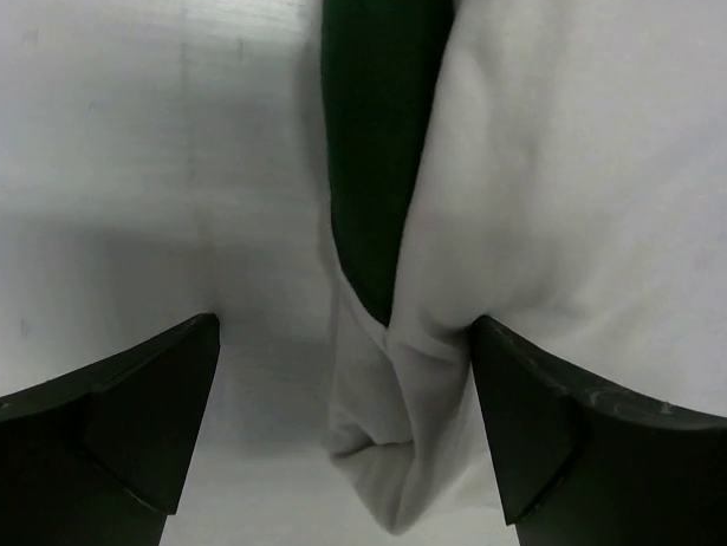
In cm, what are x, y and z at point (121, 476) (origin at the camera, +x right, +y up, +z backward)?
(-4.8, -4.0, -9.1)

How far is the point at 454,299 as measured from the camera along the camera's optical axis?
0.139 meters

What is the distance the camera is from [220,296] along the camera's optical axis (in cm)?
14.6

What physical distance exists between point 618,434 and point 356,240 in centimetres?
8.6

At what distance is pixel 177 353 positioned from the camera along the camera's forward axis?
118mm

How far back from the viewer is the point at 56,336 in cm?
14.2

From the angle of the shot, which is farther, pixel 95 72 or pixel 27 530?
pixel 95 72

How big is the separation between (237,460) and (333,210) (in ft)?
0.343

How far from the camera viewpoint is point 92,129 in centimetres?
12.1

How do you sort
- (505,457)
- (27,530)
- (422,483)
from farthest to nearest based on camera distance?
(422,483), (505,457), (27,530)

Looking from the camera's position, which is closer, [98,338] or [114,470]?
[114,470]

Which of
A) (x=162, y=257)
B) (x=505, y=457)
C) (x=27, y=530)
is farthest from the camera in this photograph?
(x=162, y=257)

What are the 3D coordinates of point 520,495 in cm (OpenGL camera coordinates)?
(3.5, -4.9, -10.3)

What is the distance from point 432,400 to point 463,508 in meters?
0.086

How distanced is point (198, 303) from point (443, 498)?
115mm

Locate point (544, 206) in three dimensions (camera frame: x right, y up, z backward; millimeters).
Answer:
(54, 20, -138)

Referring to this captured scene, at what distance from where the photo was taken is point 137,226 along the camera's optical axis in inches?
5.23

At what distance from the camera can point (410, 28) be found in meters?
0.113

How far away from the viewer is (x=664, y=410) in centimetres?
7.3

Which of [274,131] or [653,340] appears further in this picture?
[653,340]

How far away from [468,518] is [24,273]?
7.88 inches

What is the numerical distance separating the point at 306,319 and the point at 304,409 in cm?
3.8

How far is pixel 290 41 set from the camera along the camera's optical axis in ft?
0.395
